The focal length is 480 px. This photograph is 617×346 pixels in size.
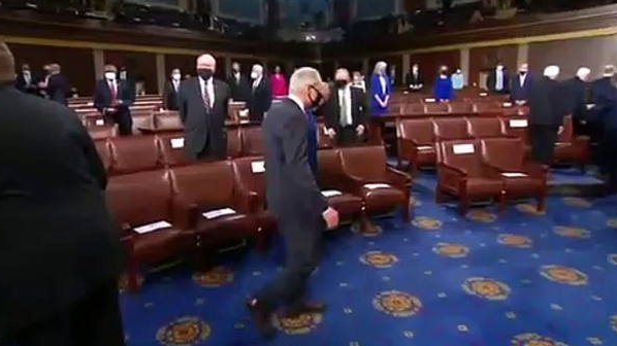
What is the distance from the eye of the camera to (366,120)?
247 inches

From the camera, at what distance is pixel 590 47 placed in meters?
10.8

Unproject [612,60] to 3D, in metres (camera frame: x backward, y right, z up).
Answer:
(-10.44, 6.61, 2.46)

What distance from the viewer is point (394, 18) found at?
1752cm

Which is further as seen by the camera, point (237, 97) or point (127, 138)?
point (237, 97)

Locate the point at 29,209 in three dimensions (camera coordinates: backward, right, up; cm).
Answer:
(-124, -72, -9)

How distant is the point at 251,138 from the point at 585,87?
4.79 meters

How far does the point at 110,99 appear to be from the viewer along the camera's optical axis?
744 cm

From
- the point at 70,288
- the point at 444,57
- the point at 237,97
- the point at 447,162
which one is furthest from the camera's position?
the point at 444,57

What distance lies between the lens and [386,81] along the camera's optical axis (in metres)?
7.09

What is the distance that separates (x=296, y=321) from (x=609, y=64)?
1070 centimetres

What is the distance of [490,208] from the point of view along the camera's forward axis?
15.3ft

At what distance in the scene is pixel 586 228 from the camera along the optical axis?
4.12m

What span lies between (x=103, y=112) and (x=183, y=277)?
15.9 feet

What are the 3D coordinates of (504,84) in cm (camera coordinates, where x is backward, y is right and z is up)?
(-1187, 483, 218)

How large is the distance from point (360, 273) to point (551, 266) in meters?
1.31

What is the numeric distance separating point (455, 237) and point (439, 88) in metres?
7.17

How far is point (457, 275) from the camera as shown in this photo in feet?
10.4

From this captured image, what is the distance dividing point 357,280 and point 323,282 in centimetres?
22

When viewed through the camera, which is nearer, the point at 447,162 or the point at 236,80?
the point at 447,162

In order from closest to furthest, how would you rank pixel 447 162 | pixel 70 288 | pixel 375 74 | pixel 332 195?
pixel 70 288 → pixel 332 195 → pixel 447 162 → pixel 375 74

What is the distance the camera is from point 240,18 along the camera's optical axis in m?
18.7

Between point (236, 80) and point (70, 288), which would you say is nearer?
point (70, 288)
